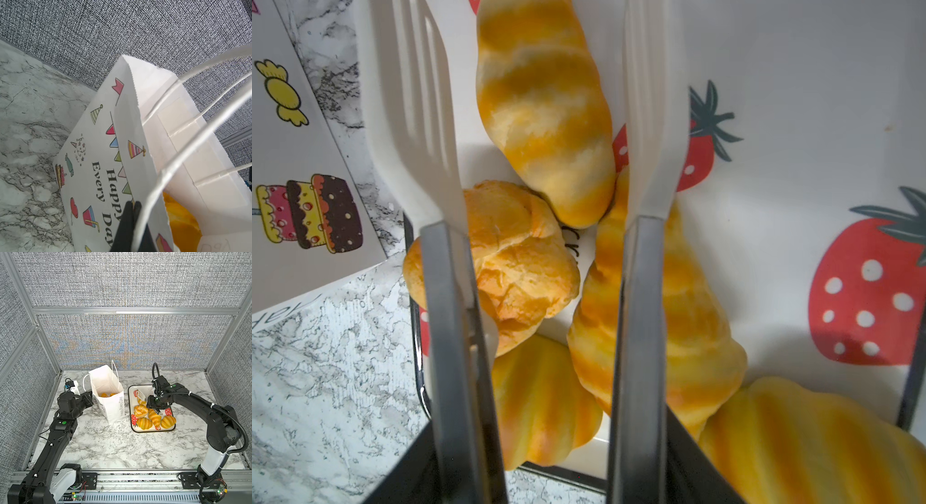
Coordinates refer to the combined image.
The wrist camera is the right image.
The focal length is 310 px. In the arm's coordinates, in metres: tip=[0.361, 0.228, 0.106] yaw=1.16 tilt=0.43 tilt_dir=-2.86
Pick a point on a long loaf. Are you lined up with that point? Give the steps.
Long loaf: at (539, 101)
Spot straight below the gripper: (585, 314)
Offset right in the image ~ -0.021 m
Offset up in the image ~ 0.092 m
Image right, in the arm's axes = (cos(yaw), sin(yaw)) = (cos(1.16), sin(1.16)) = (0.399, 0.917)
Image up, in the arm's axes = (-sin(yaw), cos(yaw)) = (-0.917, 0.399)
Move = offset right * image right + offset up * image up = -0.021 * (0.399, 0.917) + 0.092 * (-0.917, 0.399) = (-0.093, 0.017) m
Target = tip + move = (0.361, 0.228) + (-0.093, 0.017) = (0.268, 0.245) m
Length of the move = sqrt((-0.093)**2 + 0.017**2) = 0.095 m
Lined up (within 0.02 m)? 0.095 >= 0.02, so no
